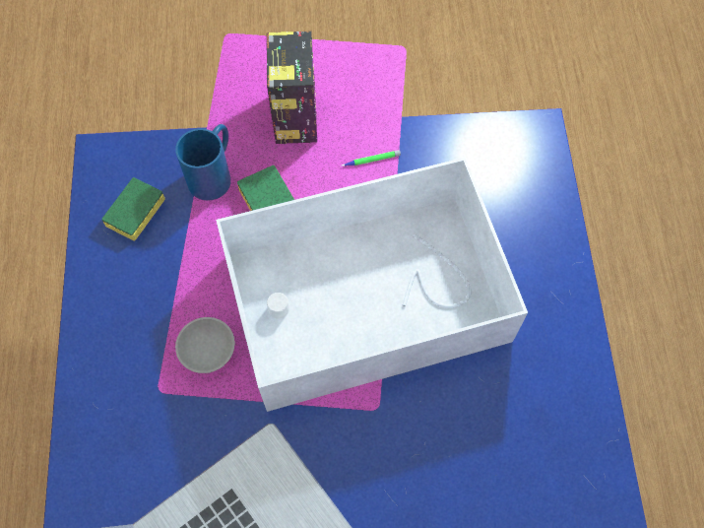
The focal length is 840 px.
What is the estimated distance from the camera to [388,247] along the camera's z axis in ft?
4.333

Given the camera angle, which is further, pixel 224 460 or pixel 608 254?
pixel 608 254

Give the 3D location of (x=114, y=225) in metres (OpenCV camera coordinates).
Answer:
(-0.370, -0.061, 1.314)

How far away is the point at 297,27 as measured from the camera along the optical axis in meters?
2.640

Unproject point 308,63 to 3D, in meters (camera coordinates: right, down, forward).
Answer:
(-0.066, -0.305, 1.280)

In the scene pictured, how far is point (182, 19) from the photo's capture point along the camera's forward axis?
265.3 cm

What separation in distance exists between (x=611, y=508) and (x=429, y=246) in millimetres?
465

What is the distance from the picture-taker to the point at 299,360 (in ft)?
4.080

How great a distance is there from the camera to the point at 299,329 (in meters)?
1.264

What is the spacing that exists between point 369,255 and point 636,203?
1.328 m

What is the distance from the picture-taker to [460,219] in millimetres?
1342

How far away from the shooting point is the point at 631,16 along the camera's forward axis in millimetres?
2660

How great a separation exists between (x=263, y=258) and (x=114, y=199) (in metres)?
0.267

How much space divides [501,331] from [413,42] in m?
1.625

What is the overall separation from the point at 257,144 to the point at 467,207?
37.0 centimetres

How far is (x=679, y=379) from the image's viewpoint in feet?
7.082

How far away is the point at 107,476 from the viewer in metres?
1.177

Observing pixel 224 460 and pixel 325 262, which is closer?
pixel 224 460

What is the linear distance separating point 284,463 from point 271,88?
552mm

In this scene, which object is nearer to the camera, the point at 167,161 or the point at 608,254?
the point at 167,161

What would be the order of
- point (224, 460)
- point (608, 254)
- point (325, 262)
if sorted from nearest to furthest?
point (224, 460)
point (325, 262)
point (608, 254)

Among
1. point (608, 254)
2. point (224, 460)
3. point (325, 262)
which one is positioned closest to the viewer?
point (224, 460)

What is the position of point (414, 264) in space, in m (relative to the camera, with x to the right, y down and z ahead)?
(0.097, 0.001, 1.309)
